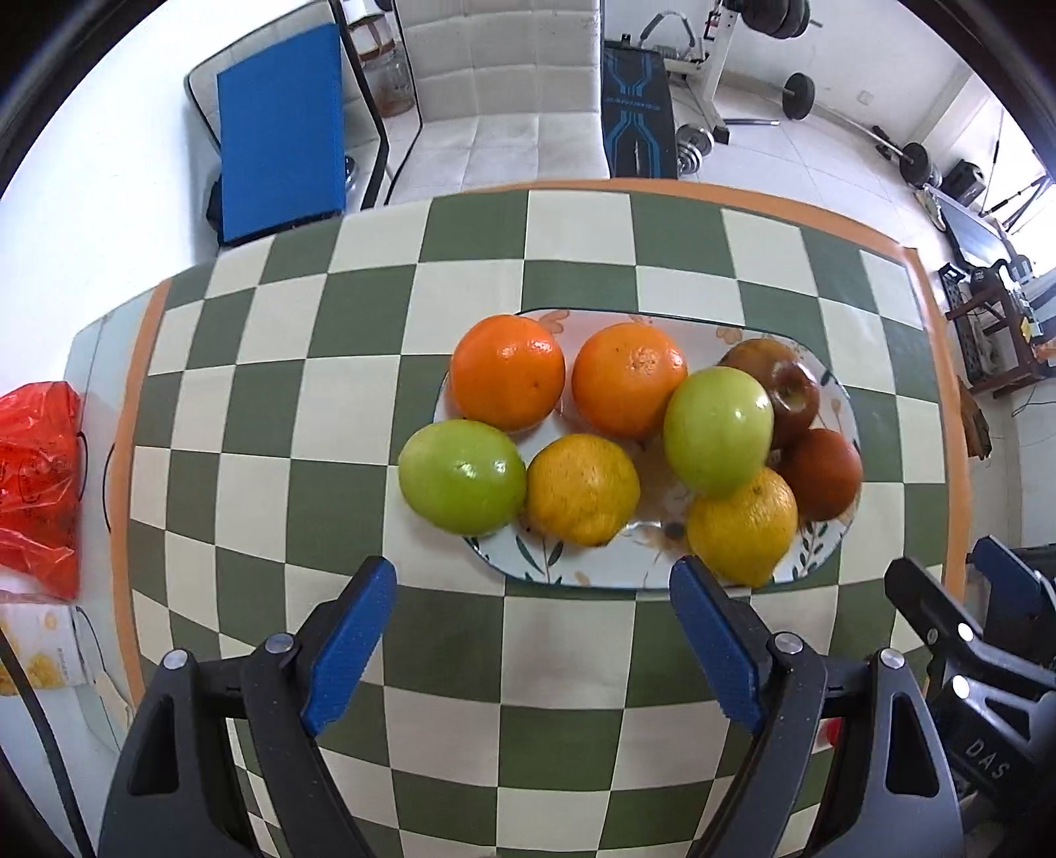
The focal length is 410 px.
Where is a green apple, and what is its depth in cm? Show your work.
Pixel: (463, 478)
Edge pixels: (398, 477), (525, 477)
Span in pixels = 525 - 398 = 127 px
True span ≈ 6.0 cm
Distance = focal length · true span / span in pixels = 410 · 6.0 / 127 = 19.4 cm
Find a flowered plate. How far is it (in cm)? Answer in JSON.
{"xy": [639, 558], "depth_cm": 22.3}
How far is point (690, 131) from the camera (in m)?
1.063
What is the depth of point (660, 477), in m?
0.239
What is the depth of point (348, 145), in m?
0.685
